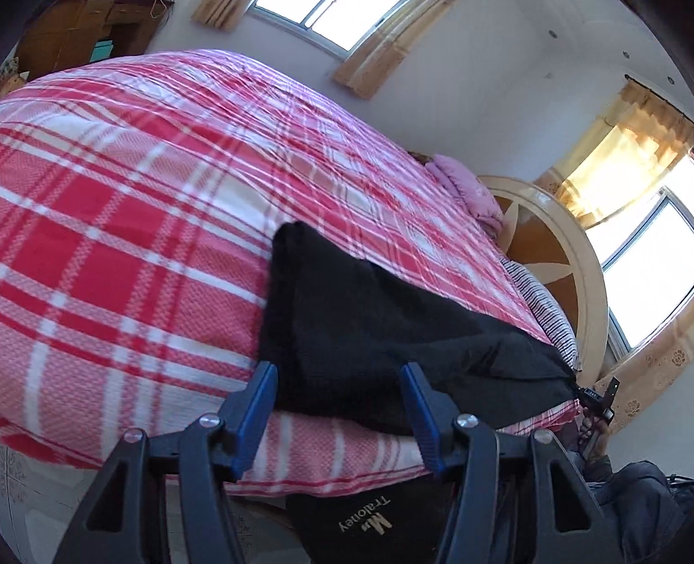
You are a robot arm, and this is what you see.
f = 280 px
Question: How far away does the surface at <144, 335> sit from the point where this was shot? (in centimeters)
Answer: 9.4 cm

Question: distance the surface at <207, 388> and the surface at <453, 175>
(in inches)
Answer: 68.8 in

